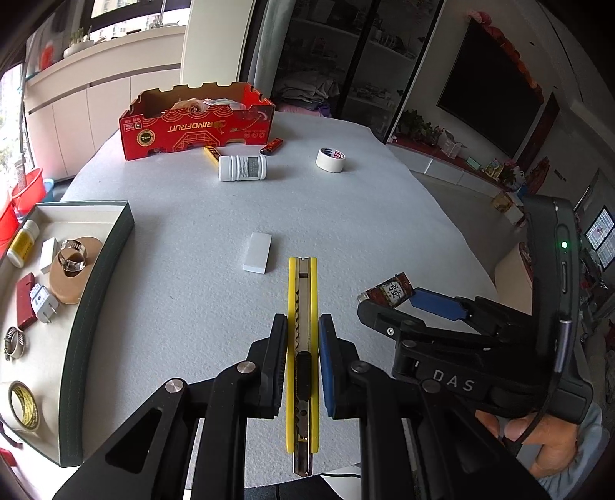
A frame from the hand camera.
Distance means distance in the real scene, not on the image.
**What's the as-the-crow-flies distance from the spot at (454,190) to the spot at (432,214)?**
223.8 cm

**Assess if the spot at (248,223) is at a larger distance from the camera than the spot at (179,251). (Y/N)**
Y

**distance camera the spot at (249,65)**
74.2 cm

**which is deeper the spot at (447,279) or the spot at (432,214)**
the spot at (432,214)

